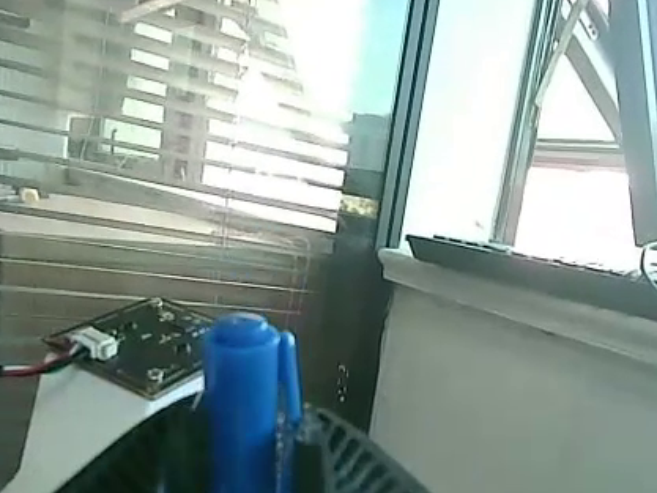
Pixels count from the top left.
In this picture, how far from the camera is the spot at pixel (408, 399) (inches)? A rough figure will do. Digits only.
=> 28
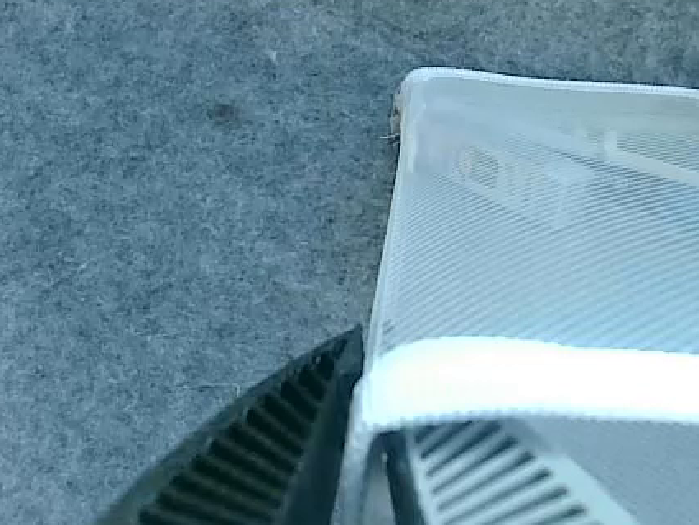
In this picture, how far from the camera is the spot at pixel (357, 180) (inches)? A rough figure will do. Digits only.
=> 11
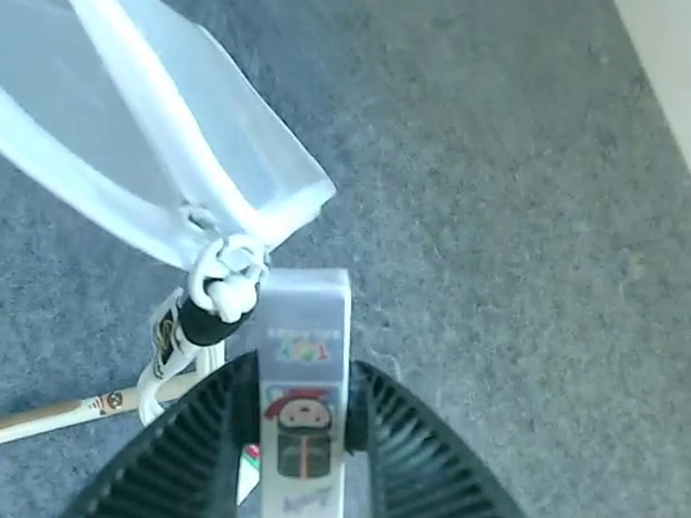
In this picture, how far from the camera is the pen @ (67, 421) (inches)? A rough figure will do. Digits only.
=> 11
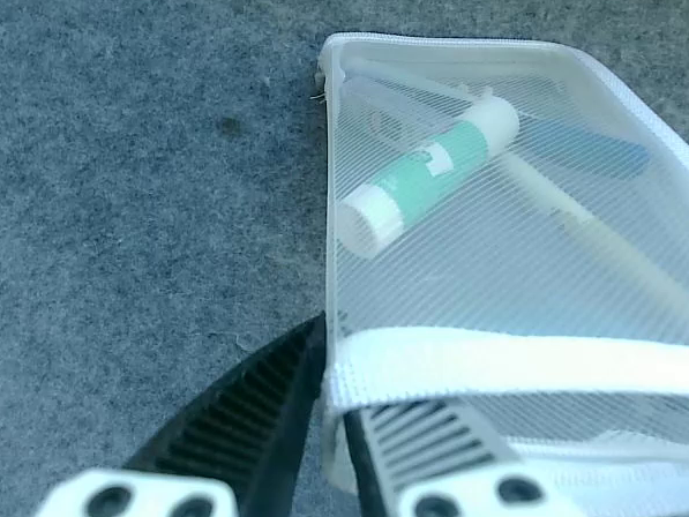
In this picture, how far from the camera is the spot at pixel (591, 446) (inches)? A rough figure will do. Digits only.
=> 5
